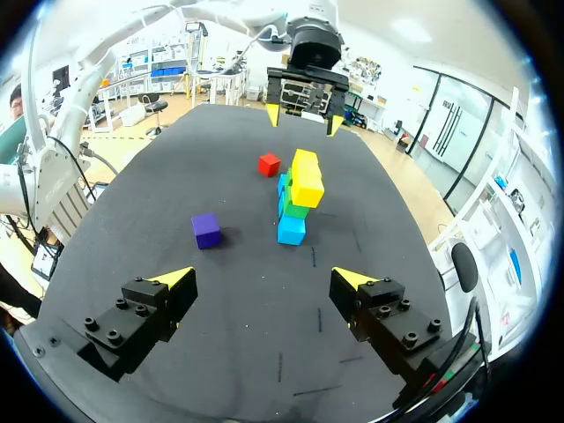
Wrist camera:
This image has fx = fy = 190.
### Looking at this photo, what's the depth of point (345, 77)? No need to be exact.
24 cm

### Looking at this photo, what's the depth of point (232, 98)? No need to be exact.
254 cm

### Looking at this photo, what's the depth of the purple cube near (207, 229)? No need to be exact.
21 cm

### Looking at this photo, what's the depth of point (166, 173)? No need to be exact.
31 cm

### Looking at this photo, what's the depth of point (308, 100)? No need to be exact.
234 cm

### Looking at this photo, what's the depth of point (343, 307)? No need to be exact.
8 cm

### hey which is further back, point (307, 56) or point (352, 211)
point (352, 211)

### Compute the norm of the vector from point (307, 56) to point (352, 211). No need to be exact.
28 cm

